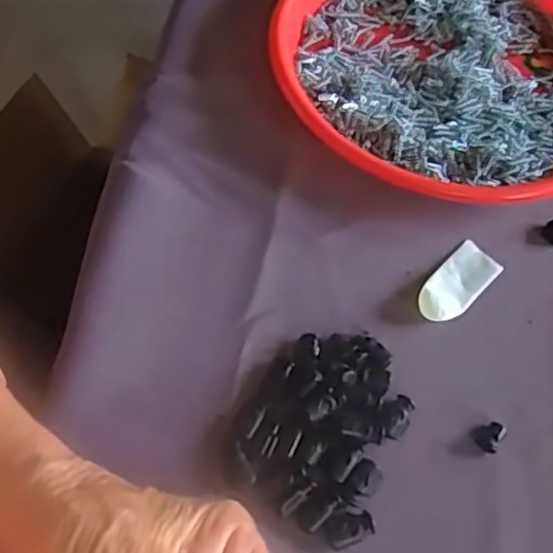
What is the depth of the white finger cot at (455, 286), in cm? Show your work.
Edges: (485, 253), (424, 319)
Actual size: about 4.9 cm
Apparent size = sqrt((485 - 424)^2 + (319 - 253)^2) = 90 px
Focal length: about 690 px
Distance = focal length * actual size / apparent size = 690 * 4.9 / 90 = 37.6 cm
